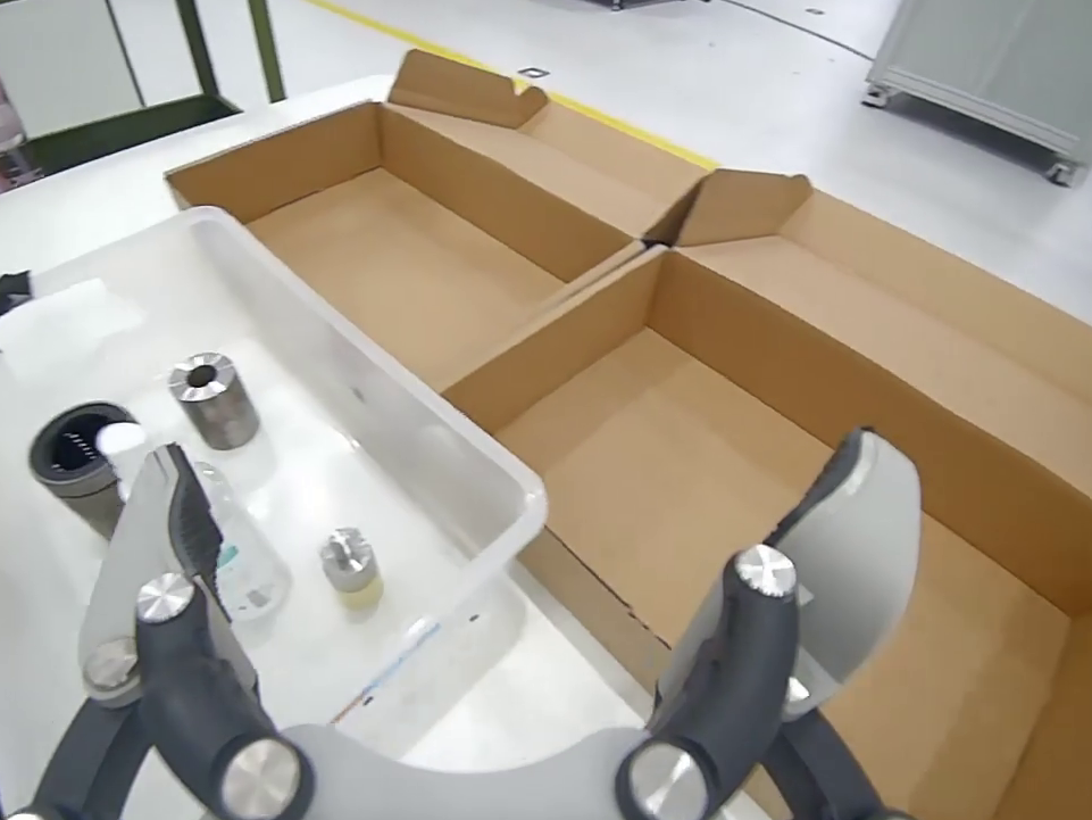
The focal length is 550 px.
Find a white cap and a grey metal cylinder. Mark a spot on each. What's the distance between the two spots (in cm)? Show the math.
White cap: pixel (126, 446), depth ≈ 18.3 cm
Grey metal cylinder: pixel (207, 383), depth ≈ 33.0 cm
Difference in the image plane ≈ 5.3 cm
Depth difference = 33.0 − 18.3 = 14.7 cm
Distance = √(difference in the image plane² + depth difference²) = √(5.3² + 14.7²) = 15.6 cm
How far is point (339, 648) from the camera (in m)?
0.274
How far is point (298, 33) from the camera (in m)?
2.779
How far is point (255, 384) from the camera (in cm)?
38.1
